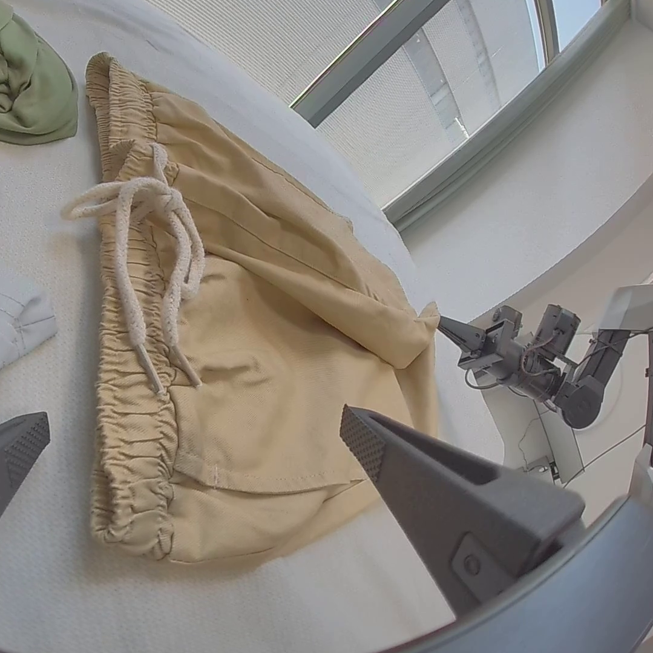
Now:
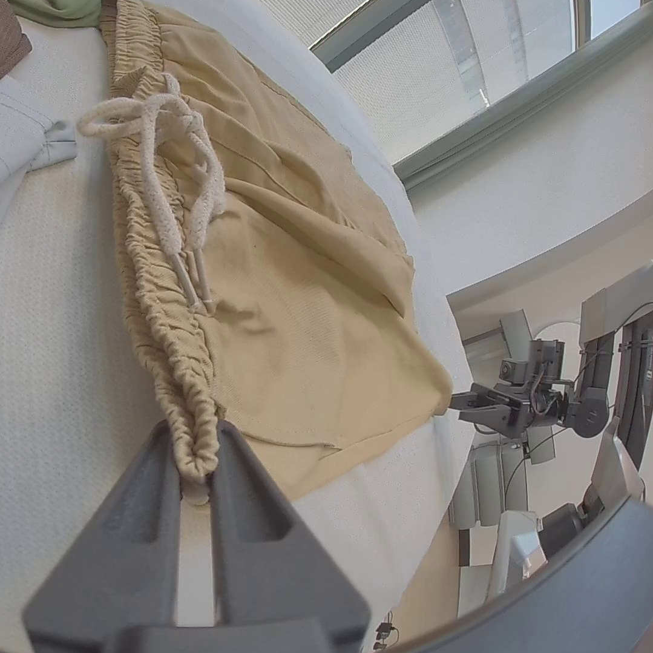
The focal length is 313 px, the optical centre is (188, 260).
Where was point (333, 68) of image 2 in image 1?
[315, 123]
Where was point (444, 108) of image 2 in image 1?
[426, 147]
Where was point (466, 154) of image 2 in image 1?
[452, 188]
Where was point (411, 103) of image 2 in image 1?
[393, 146]
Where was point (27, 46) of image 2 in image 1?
out of view
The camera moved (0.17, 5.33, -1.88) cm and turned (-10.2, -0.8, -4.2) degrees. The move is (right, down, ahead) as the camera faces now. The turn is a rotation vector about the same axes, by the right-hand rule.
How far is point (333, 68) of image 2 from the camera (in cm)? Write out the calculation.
In image 1: (315, 123)
Lens distortion: too large to triangulate
Depth by eye ≈ 117.9 cm
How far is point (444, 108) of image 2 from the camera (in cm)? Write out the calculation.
In image 1: (426, 147)
Lens distortion: too large to triangulate
Depth by eye ≈ 139.3 cm
